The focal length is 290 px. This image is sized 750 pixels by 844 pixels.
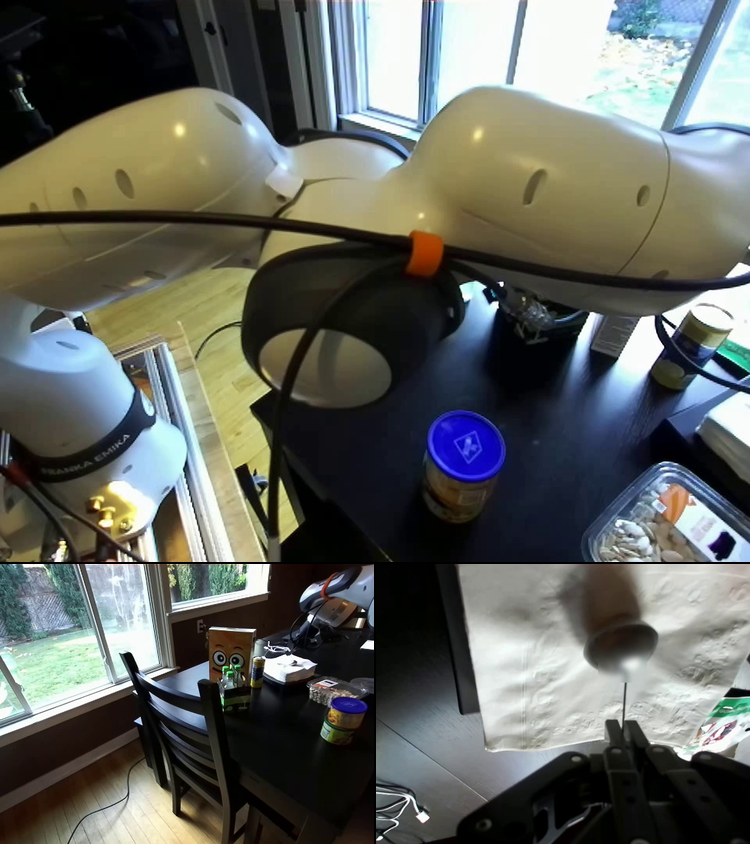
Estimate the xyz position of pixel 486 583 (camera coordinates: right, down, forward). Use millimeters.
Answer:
(-32, -51, 122)

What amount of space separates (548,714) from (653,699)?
0.08 meters

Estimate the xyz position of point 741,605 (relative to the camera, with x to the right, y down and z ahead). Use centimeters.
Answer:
(9.5, -5.3, 15.1)

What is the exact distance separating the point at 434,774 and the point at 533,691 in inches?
13.11

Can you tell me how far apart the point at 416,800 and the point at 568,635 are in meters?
0.48

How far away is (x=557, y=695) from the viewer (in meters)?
0.19

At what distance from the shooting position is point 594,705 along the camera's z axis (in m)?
0.20

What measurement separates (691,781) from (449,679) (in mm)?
260

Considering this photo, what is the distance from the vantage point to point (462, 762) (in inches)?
16.67

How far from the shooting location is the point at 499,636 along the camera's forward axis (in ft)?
0.47

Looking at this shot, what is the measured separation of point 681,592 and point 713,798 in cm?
10.4

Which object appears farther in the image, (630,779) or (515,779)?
(515,779)

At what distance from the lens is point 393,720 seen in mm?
336

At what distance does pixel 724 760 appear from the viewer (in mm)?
117

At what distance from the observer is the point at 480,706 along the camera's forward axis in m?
0.19

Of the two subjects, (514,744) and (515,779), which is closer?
(514,744)

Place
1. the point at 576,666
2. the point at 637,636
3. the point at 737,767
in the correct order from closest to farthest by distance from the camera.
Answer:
the point at 737,767 → the point at 637,636 → the point at 576,666

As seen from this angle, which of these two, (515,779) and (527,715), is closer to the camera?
(527,715)

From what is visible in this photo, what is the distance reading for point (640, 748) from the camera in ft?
0.45

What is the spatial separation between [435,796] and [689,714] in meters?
0.46

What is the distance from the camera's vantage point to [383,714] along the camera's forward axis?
326 millimetres

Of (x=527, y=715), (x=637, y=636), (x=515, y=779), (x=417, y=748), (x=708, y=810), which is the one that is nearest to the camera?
(x=708, y=810)

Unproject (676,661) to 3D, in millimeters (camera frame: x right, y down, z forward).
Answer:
(71, -26, 177)
